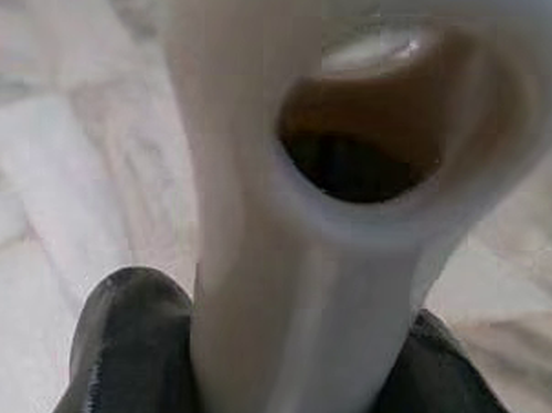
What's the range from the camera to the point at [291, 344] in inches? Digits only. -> 2.6
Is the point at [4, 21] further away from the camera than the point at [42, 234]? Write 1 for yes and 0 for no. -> 1
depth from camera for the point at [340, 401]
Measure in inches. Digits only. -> 2.9
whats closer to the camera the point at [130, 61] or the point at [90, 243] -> point at [90, 243]
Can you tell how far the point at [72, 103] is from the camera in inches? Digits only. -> 43.0
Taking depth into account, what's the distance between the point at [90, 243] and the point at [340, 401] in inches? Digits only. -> 36.1
